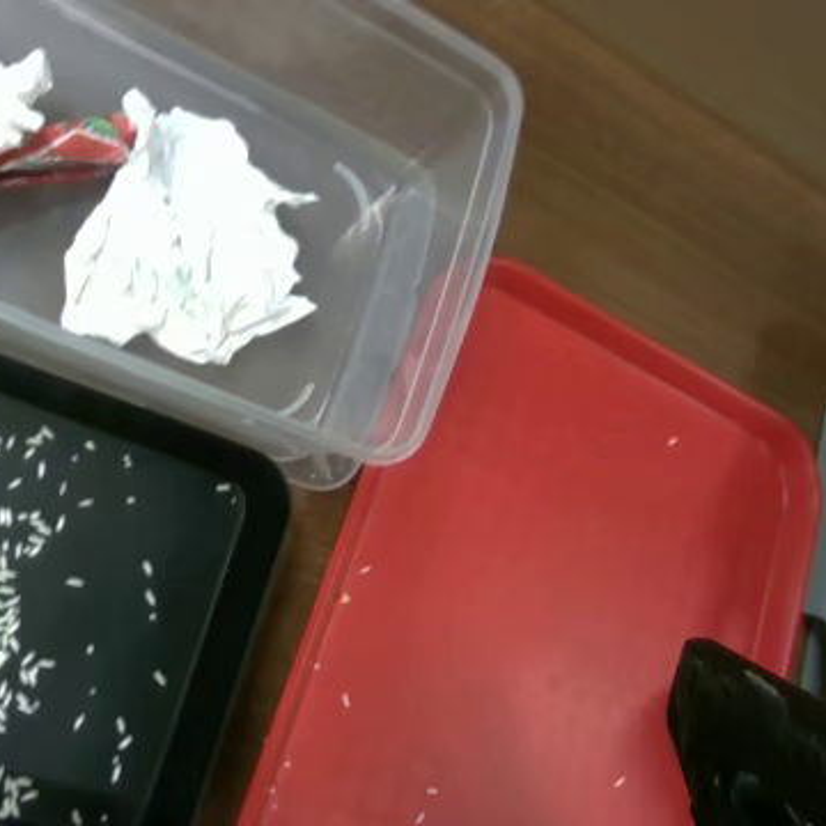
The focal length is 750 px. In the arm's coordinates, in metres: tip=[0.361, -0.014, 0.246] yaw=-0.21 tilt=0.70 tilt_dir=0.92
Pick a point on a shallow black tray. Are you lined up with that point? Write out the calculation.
Shallow black tray: at (205, 519)
Going straight down, the gripper lands at: (122, 579)
Gap right in the picture ≈ 0.037 m
Gap up in the picture ≈ 0.027 m
Picture right, in the arm's axes = (cos(yaw), sin(yaw)) = (cos(-0.21), sin(-0.21)) = (0.978, -0.208)
Picture up, in the arm's axes = (-sin(yaw), cos(yaw)) = (0.208, 0.978)
Move = gap right × picture right + gap up × picture up = 0.037 × (0.978, -0.208) + 0.027 × (0.208, 0.978) = (0.042, 0.019) m
New position = tip + move = (0.361, -0.014) + (0.042, 0.019) = (0.403, 0.005) m
Length of the move = √(0.042² + 0.019²) = 0.046 m
Lined up (within 0.02 m)? 0.046 ≥ 0.02, so no
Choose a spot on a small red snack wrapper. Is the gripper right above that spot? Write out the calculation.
Small red snack wrapper: at (72, 152)
Going straight down, the gripper lands at: (122, 579)
Gap right in the picture ≈ -0.033 m
Gap up in the picture ≈ 0.184 m
Picture right, in the arm's axes = (cos(yaw), sin(yaw)) = (cos(-0.21), sin(-0.21)) = (0.978, -0.208)
Picture up, in the arm's axes = (-sin(yaw), cos(yaw)) = (0.208, 0.978)
Move = gap right × picture right + gap up × picture up = -0.033 × (0.978, -0.208) + 0.184 × (0.208, 0.978) = (0.006, 0.187) m
New position = tip + move = (0.361, -0.014) + (0.006, 0.187) = (0.367, 0.173) m
Length of the move = √(0.006² + 0.187²) = 0.187 m
Lined up (within 0.02 m)? 0.187 ≥ 0.02, so no
